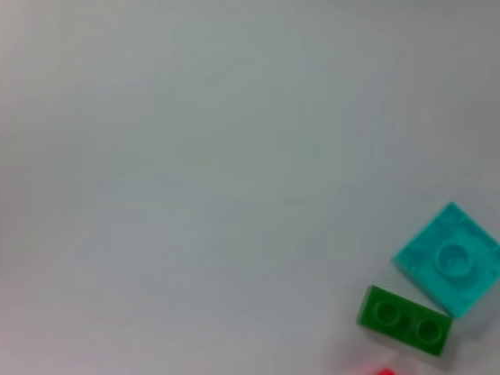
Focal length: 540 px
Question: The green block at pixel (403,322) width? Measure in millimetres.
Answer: Approximately 15 mm.

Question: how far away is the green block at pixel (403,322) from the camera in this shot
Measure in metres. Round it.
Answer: Approximately 0.21 m.

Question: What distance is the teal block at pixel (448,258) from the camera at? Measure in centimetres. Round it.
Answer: Approximately 21 cm.

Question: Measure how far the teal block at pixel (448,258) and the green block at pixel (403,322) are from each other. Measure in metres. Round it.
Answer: Approximately 0.03 m.

